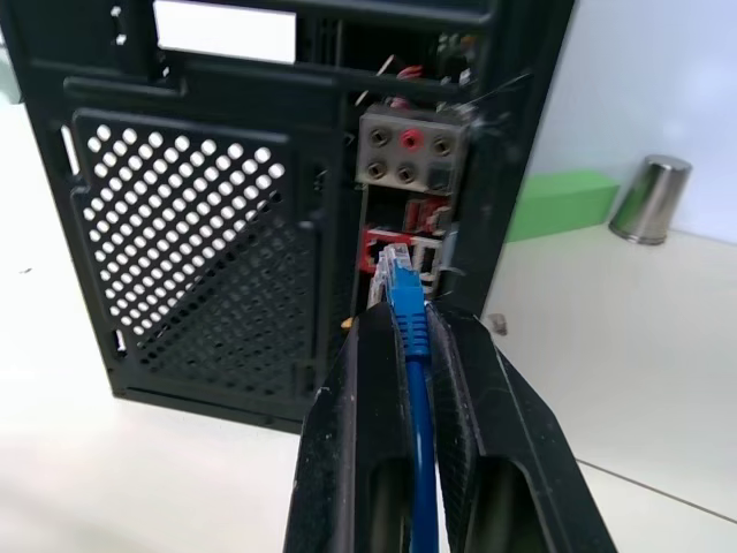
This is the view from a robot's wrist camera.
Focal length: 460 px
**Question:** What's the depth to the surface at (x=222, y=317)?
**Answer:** That's 215 millimeters.

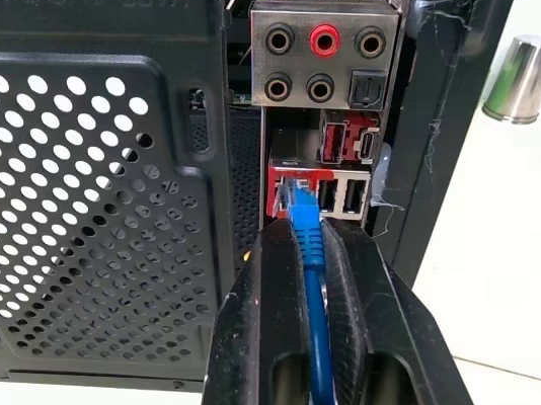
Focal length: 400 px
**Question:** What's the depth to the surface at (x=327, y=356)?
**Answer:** That's 73 millimeters.

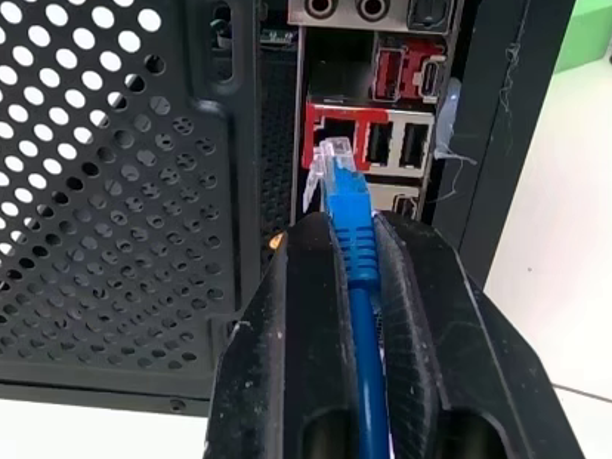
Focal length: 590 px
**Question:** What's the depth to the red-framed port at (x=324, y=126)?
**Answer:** That's 142 millimeters.

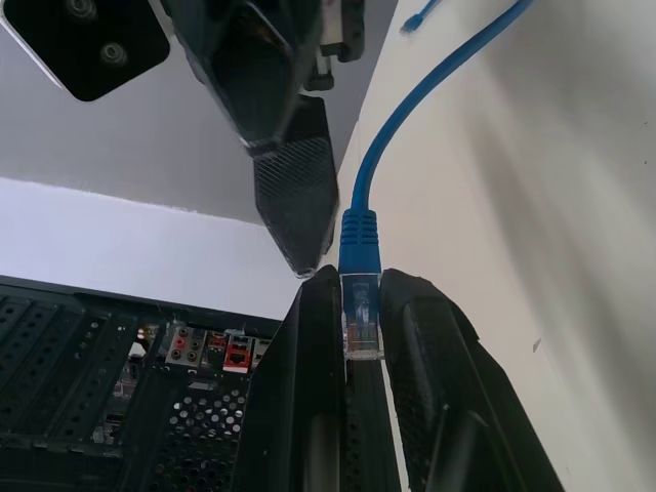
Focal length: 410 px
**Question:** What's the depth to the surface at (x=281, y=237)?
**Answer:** That's 103 millimeters.

